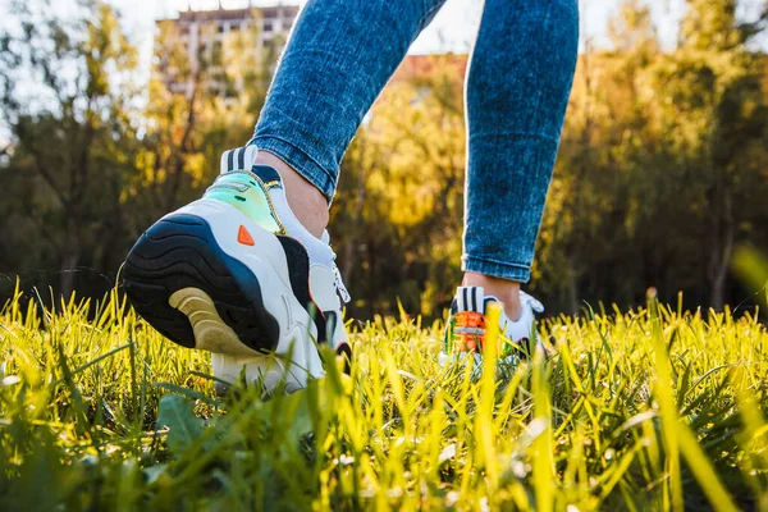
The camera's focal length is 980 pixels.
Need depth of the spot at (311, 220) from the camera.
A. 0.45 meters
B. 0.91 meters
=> B.
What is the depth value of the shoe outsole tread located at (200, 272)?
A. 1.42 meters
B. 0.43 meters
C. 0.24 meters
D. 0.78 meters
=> D.
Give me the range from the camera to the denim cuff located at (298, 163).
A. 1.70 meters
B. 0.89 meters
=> B.
